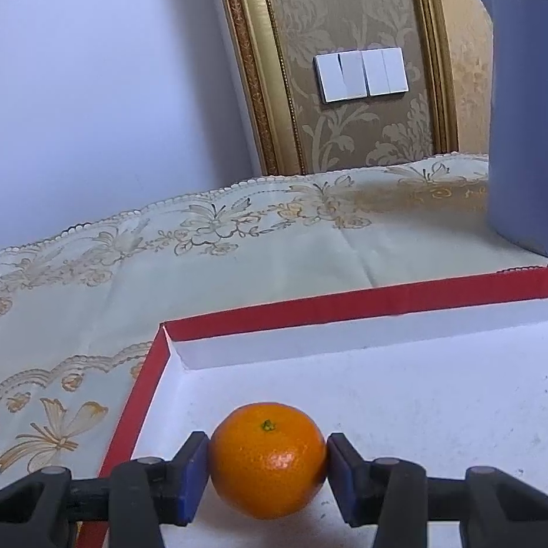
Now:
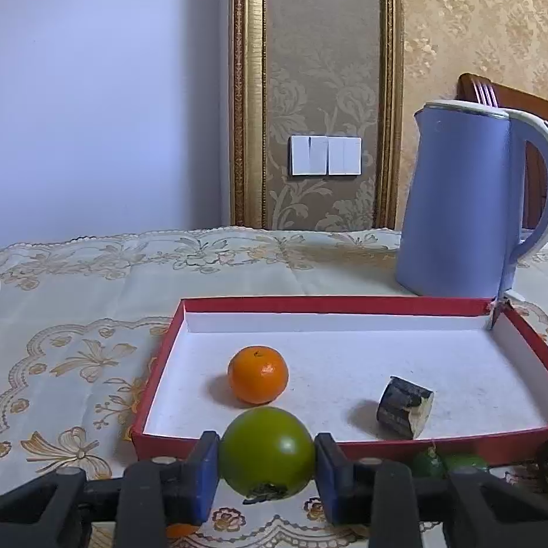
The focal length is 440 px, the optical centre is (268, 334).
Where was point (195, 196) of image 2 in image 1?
[216, 147]
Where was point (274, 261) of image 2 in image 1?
[315, 219]
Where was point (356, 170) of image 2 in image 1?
[403, 86]
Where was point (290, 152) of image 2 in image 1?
[318, 75]
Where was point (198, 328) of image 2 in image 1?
[198, 362]
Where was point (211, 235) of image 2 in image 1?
[230, 194]
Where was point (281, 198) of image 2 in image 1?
[317, 132]
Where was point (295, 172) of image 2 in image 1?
[329, 98]
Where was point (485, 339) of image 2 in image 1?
out of view
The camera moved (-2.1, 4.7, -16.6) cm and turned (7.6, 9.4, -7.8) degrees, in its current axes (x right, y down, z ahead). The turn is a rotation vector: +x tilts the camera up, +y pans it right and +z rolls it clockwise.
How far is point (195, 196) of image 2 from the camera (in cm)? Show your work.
Same point in image 1: (216, 147)
Lens distortion: too large to triangulate
Depth ≈ 97.3 cm
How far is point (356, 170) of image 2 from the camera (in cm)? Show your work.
Same point in image 1: (403, 86)
Lens distortion: too large to triangulate
Depth ≈ 95.6 cm
